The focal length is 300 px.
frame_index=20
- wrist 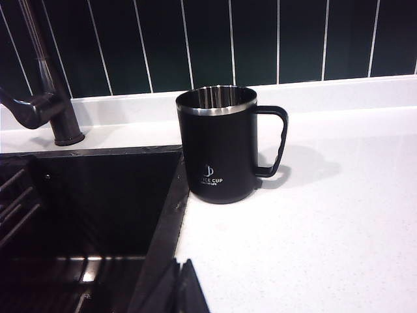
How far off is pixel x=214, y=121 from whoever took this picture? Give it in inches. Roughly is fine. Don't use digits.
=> Eleven inches
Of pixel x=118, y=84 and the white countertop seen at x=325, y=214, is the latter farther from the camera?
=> No
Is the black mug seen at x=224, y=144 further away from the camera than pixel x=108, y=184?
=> No
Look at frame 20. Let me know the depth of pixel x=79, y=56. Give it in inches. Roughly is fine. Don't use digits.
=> Twenty-one inches
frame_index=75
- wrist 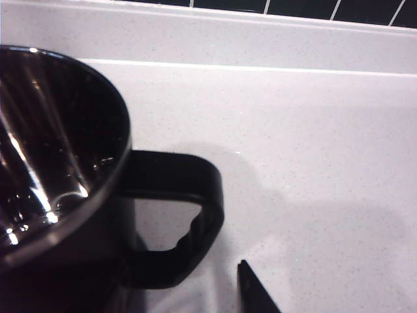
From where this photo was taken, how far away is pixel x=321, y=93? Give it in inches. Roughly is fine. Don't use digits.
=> Thirteen inches
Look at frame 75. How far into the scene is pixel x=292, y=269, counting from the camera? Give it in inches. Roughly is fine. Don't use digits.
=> Seven inches
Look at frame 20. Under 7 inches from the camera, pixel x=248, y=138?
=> No
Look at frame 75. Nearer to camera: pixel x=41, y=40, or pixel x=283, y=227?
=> Pixel x=283, y=227
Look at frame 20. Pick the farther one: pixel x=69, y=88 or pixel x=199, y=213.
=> Pixel x=69, y=88
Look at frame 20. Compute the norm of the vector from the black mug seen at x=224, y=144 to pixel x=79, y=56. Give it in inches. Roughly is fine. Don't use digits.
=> Fifteen inches
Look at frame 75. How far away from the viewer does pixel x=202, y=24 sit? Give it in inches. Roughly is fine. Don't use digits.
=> Eleven inches
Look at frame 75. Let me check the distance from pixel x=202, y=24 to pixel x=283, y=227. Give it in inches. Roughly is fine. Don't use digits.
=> Eight inches
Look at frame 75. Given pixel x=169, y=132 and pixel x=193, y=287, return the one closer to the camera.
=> Pixel x=193, y=287
